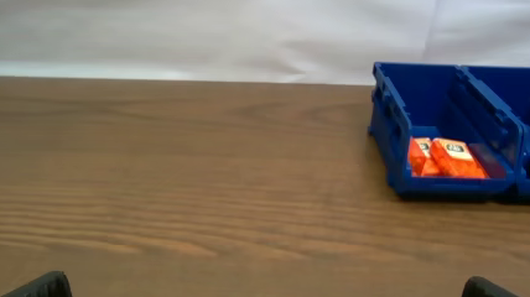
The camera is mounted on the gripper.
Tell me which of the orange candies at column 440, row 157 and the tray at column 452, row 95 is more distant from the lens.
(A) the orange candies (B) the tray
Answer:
(B)
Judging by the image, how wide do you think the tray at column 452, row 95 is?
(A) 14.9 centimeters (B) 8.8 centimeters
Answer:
(A)
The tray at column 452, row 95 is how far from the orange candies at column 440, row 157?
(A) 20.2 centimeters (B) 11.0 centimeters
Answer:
(B)
